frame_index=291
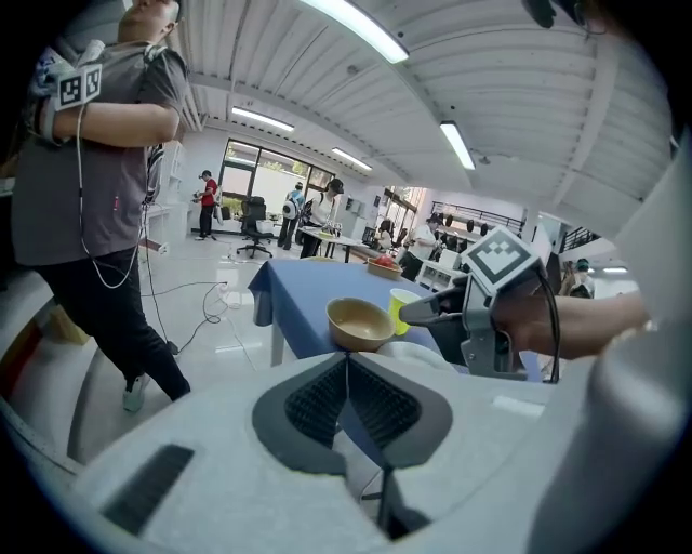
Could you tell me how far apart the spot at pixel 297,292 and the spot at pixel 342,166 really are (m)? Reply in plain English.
~5.46 metres

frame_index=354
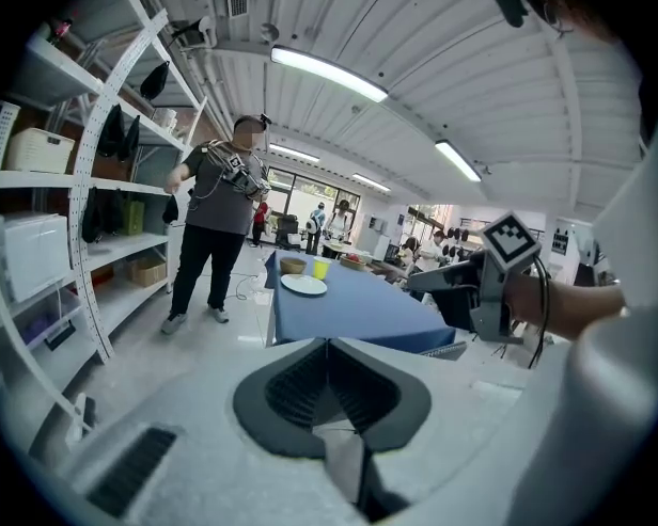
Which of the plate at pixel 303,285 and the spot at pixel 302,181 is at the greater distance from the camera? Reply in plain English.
The spot at pixel 302,181, I'd say.

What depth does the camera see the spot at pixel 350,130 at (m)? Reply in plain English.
The depth is 2.41 metres.

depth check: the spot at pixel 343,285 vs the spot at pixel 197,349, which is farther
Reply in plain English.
I think the spot at pixel 197,349.

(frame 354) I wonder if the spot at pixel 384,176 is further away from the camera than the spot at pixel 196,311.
Yes.

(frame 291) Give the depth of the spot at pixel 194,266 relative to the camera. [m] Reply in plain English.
It's 1.73 metres away.

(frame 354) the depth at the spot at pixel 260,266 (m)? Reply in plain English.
I'd say 2.84 metres.

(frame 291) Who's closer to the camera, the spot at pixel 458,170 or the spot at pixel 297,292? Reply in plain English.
The spot at pixel 297,292 is nearer the lens.

